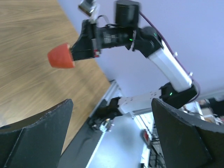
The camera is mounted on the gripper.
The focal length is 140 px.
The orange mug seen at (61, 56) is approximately 6.4 centimeters in width.
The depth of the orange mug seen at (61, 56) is 35.8 centimeters.
